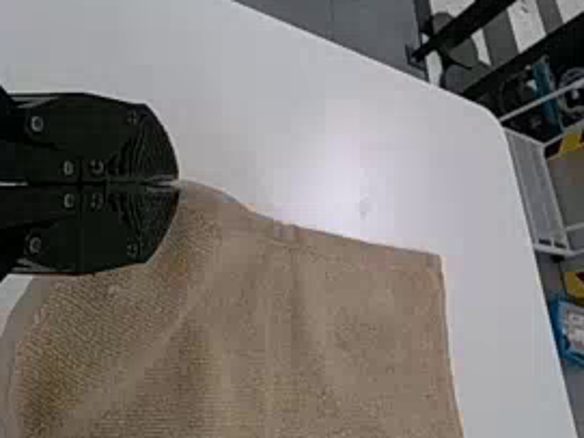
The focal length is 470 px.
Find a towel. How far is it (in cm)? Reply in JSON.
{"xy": [261, 339], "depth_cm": 29.2}
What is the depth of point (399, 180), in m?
0.428
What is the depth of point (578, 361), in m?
1.793
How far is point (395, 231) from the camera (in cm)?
40.0
